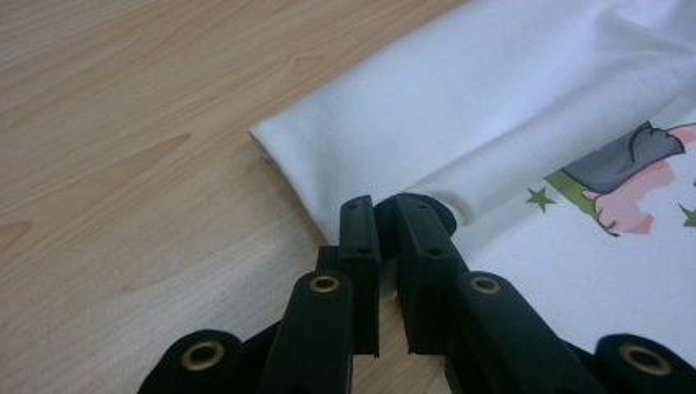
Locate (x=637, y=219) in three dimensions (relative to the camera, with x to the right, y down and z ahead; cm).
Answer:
(12.6, 1.0, 15.2)

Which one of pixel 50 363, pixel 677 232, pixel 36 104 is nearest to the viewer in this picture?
pixel 50 363

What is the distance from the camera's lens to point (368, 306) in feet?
0.24

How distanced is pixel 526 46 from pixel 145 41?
20.8 cm

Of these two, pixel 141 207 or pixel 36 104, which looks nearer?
pixel 141 207

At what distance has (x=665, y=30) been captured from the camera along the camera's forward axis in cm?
19.5

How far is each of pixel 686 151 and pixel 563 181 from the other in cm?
6.9

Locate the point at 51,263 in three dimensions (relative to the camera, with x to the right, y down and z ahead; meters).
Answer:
(-0.114, 0.026, 0.137)

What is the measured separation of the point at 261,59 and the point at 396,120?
0.09 metres

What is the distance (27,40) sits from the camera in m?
0.20

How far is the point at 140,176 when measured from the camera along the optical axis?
157 millimetres

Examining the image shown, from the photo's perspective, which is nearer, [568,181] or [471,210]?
[471,210]

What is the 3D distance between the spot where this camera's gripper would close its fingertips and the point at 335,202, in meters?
0.02

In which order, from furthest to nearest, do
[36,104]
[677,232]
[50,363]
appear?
1. [36,104]
2. [677,232]
3. [50,363]

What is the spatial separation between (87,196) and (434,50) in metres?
0.17

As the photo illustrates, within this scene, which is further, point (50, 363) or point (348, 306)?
point (50, 363)

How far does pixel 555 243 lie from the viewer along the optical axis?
0.446 ft

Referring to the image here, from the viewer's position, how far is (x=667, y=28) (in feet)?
0.64

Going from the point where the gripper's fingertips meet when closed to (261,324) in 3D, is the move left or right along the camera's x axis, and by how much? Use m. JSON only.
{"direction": "left", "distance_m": 0.041}

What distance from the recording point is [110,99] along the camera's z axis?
7.05 inches

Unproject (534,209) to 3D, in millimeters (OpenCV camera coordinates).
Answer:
(78, 5, 148)

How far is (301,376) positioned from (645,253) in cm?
16.1

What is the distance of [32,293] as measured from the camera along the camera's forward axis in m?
0.13

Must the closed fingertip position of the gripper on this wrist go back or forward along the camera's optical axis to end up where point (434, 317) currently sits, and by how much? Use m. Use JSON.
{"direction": "back", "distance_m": 0.038}

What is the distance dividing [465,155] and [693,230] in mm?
105

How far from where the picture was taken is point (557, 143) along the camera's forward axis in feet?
0.44

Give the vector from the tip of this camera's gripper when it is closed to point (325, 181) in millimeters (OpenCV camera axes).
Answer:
(-18, -12, 20)
